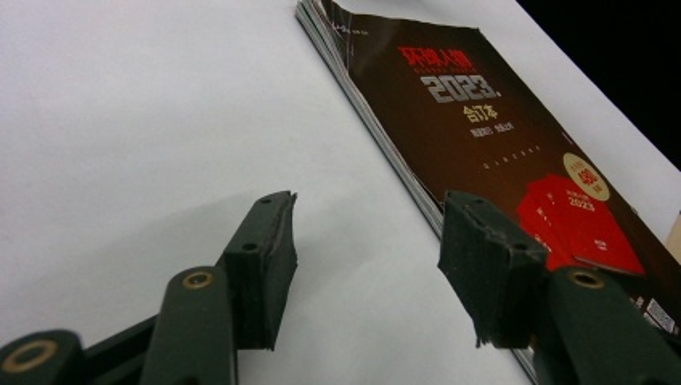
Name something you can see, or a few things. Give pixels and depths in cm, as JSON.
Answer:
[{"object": "flat magazine", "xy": [500, 135], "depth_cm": 23.7}, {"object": "table", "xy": [146, 121], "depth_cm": 12.9}]

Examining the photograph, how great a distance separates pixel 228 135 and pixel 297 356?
0.289 ft

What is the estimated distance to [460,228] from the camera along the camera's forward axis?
0.09 m

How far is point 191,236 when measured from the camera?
11.5 cm

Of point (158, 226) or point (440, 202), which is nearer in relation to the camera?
point (158, 226)

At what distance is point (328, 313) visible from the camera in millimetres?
121

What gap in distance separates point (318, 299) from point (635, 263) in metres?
0.23

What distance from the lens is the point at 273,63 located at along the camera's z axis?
0.587ft

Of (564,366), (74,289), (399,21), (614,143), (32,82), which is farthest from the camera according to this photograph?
(614,143)

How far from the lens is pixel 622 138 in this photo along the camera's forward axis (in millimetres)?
369

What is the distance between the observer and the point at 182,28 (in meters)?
0.16

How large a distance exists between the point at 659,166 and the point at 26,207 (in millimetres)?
518

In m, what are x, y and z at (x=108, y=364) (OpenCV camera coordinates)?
(-0.038, 0.028, 0.056)

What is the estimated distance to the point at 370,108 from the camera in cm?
18.2

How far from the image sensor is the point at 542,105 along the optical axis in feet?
1.00

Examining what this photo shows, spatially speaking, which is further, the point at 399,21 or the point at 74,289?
the point at 399,21

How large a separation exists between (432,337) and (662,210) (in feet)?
1.03

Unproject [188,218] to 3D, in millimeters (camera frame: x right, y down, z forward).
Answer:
(-51, 9, 117)
